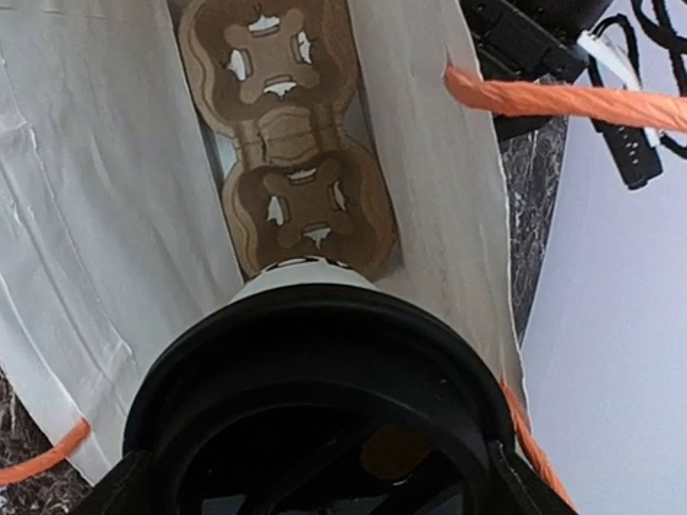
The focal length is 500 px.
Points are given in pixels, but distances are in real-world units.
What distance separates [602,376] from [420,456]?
593 mm

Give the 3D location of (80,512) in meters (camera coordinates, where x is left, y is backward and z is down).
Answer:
(0.044, -0.068, 0.044)

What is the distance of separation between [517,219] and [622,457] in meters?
0.338

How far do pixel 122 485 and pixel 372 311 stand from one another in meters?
0.058

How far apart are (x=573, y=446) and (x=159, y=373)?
642 millimetres

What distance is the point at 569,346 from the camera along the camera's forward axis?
62.0 centimetres

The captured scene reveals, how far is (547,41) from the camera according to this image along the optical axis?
0.196 metres

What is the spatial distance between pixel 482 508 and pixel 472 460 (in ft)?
0.046

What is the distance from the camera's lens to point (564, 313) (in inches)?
25.06

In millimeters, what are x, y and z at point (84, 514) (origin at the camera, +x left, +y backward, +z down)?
(43, -68, 44)

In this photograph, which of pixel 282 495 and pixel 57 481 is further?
pixel 57 481

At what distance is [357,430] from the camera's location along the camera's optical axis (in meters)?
0.088

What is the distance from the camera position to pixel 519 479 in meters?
0.083

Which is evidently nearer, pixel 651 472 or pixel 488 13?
pixel 488 13

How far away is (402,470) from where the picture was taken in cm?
9.2

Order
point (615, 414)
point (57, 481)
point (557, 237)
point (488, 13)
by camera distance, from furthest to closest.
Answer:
1. point (557, 237)
2. point (615, 414)
3. point (57, 481)
4. point (488, 13)

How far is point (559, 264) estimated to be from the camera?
65.5cm

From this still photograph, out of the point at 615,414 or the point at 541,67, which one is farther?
the point at 615,414

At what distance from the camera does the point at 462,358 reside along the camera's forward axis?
0.324 feet

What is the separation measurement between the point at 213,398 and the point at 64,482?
32.2cm

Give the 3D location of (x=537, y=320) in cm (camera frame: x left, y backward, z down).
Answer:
(-27.5, -66.6, 9.1)

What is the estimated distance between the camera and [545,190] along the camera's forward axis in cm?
62.4

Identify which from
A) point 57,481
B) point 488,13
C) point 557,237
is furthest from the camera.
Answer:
point 557,237
